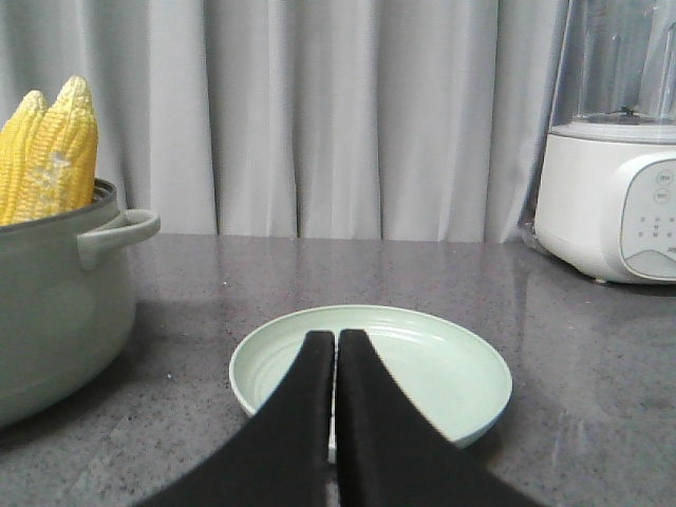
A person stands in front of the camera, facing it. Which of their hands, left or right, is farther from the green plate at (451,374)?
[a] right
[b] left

[a] right

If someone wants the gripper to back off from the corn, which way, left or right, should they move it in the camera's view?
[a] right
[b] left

[a] right

